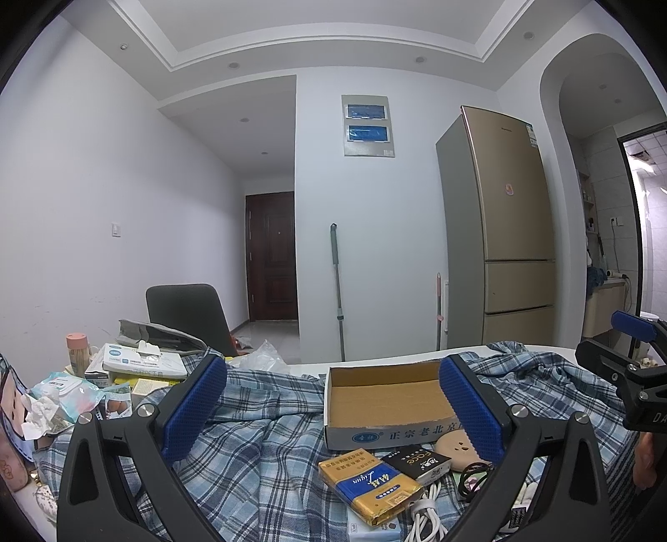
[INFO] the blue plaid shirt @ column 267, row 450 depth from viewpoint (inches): 10.3
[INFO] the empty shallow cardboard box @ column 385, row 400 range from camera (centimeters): 38.7
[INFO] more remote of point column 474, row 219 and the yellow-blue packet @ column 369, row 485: point column 474, row 219
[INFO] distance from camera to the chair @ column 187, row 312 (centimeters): 89.7
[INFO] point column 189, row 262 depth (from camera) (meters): 2.392
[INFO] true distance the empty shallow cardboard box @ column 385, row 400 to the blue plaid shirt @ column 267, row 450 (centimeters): 21.1
